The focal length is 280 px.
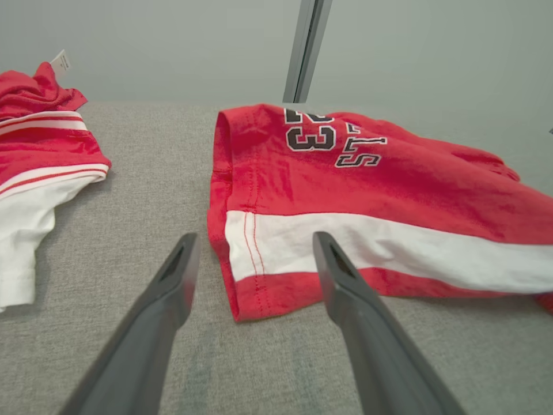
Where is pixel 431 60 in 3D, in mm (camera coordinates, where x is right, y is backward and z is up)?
(384, -722, 367)

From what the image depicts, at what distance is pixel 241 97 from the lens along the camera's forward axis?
26.05 inches

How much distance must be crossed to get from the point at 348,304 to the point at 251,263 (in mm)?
79

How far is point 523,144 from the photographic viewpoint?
0.415 metres

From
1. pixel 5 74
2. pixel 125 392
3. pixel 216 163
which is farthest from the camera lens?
pixel 5 74

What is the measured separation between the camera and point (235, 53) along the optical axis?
59.5 cm

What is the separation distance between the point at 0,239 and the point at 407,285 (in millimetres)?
227

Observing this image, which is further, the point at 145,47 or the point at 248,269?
the point at 145,47

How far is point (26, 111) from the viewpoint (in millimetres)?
260

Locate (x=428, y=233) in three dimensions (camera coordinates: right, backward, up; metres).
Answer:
(0.090, -0.169, -0.016)

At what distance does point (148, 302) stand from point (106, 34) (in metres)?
0.624

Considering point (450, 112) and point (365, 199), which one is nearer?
point (365, 199)

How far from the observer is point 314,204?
0.172 m

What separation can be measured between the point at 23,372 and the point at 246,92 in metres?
0.641

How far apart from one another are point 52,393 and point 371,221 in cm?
18.1

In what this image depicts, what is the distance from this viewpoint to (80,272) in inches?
6.04

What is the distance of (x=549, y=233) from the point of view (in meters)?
0.161

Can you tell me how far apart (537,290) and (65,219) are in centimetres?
28.5

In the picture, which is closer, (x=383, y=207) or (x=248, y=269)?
(x=248, y=269)

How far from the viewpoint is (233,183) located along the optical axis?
190 millimetres

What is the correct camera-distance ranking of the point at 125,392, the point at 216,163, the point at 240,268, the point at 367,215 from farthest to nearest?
the point at 216,163 → the point at 367,215 → the point at 240,268 → the point at 125,392

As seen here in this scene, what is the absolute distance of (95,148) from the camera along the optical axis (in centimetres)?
23.1

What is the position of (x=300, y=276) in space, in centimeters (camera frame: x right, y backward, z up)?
(1.3, -15.5, -3.8)
